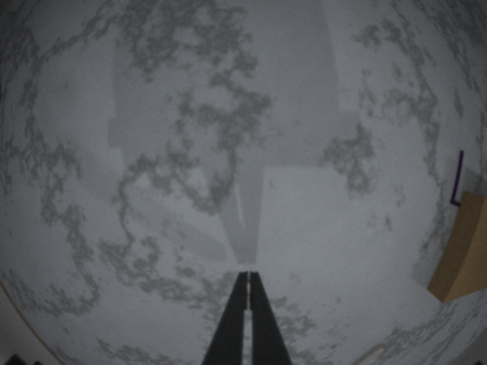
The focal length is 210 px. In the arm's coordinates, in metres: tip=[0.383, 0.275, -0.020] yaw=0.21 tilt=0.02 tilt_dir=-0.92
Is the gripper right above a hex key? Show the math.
Hex key: pixel (457, 180)
Spot straight below the gripper: (248, 268)
Offset right in the image ≈ 0.144 m
Offset up in the image ≈ 0.047 m
Image right, in the arm's axes = (cos(yaw), sin(yaw)) = (cos(0.21), sin(0.21)) = (0.978, 0.208)
Image up, in the arm's axes = (-sin(yaw), cos(yaw)) = (-0.208, 0.978)
Move = offset right × image right + offset up × image up = 0.144 × (0.978, 0.208) + 0.047 × (-0.208, 0.978) = (0.131, 0.076) m
Target = tip + move = (0.383, 0.275) + (0.131, 0.076) = (0.514, 0.351) m
Distance to move = √(0.131² + 0.076²) = 0.151 m
Lined up (within 0.02 m)? 0.151 ≥ 0.02, so no
